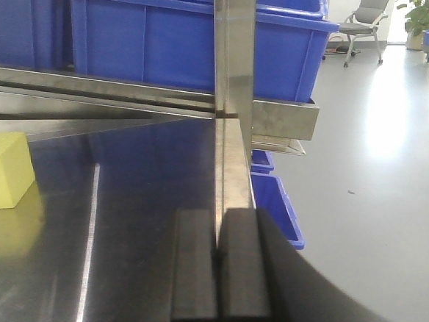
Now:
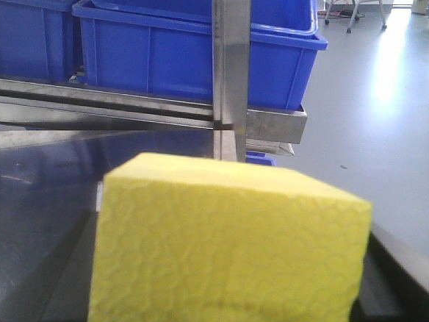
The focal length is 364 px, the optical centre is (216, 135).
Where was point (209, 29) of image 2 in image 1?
[211, 8]
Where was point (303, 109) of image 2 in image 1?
[313, 102]
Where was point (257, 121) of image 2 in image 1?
[264, 113]
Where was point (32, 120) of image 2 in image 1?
[14, 109]
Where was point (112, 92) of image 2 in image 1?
[103, 80]
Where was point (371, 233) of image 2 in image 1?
on the gripper
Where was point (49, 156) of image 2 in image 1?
hidden
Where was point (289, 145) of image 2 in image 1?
[300, 143]
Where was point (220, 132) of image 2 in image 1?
[223, 120]
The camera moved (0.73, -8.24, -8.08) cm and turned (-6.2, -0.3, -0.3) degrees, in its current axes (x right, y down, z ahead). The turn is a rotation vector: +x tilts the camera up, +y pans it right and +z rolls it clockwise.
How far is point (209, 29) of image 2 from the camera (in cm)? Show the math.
Match in image 1: (211, 8)
Lens distortion: small
Without the rotation = (211, 8) rotated by (6.2, 0.3, 0.3) degrees = (214, -38)
Shift in y = -38 − 29 = -67 px
Pixels from centre = -38 − 135 = -173 px
Depth = (focal length × move down − pixels from centre × move ahead) ÷ shift = (364 × (-8.24) − (-173) × (-8.08)) ÷ (-67) = (-2999.36 − 1397.84) ÷ (-67) = -4397.2 ÷ (-67) = 65.6 cm
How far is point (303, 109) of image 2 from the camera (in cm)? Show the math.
Match in image 1: (313, 102)
Lens distortion: small
Without the rotation = (313, 102) rotated by (6.2, 0.3, 0.3) degrees = (317, 62)
Shift in y = 62 − 109 = -47 px
Pixels from centre = 62 − 135 = -73 px
Depth = (focal length × move down − pixels from centre × move ahead) ÷ shift = (364 × (-8.24) − (-73) × (-8.08)) ÷ (-47) = (-2999.36 − 589.84) ÷ (-47) = -3589.2 ÷ (-47) = 76.4 cm
